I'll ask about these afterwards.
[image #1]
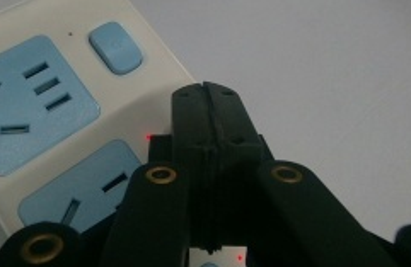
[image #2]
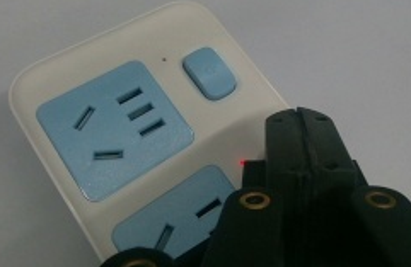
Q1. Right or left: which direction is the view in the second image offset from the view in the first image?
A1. left

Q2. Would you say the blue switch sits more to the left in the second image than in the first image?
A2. no

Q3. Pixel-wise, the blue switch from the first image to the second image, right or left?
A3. right

